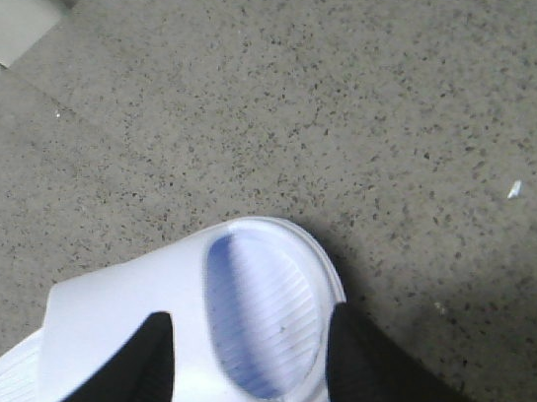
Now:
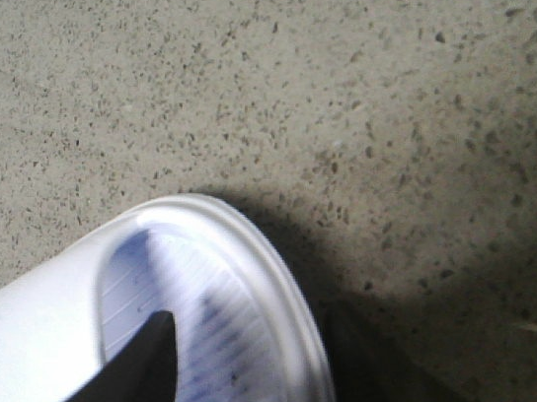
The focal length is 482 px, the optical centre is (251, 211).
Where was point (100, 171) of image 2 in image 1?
[185, 206]
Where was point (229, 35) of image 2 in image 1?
[294, 131]
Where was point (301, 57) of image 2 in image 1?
[340, 153]
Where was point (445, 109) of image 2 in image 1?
[424, 198]
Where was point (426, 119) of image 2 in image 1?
[412, 202]
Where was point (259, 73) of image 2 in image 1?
[311, 158]
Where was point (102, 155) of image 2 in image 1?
[189, 195]
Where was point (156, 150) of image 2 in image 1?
[230, 197]
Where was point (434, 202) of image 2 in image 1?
[410, 251]
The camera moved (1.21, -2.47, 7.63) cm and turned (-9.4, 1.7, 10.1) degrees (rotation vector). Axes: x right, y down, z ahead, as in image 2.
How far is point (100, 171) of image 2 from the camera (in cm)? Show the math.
Match in image 1: (185, 206)
Lens distortion: small
Corrected for the turn = (185, 206) rotated by (9.4, -1.7, -10.1) degrees = (163, 140)
Disparity in x = 163 - 100 = 63 px
Pixels from centre = 163 - 251 = -88 px
Depth = (focal length × move right - pixels from centre × move ahead) / disparity = (482 × 1.21 - (-88) × 7.63) / 63 = (583.22 - (-671.44)) / 63 = 1254.66 / 63 = 19.9 cm
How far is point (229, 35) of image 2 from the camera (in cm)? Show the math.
Match in image 1: (294, 131)
Lens distortion: small
Corrected for the turn = (294, 131) rotated by (9.4, -1.7, -10.1) degrees = (259, 42)
Disparity in x = 259 - 229 = 30 px
Pixels from centre = 259 - 251 = 8 px
Depth = (focal length × move right - pixels from centre × move ahead) / disparity = (482 × 1.21 - 8 × 7.63) / 30 = (583.22 - 61.04) / 30 = 522.18 / 30 = 17.4 cm
